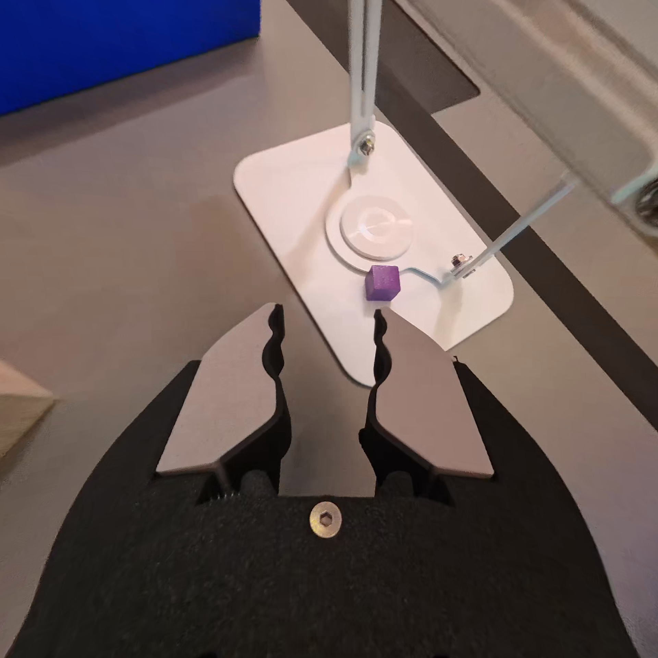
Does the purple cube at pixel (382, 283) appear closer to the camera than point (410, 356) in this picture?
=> No
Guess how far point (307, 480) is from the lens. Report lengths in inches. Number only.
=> 6.9
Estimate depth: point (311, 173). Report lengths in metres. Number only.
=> 0.243
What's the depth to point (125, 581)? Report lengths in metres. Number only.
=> 0.042
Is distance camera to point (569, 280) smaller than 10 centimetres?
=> No
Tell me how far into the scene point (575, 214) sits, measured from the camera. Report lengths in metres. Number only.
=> 0.277
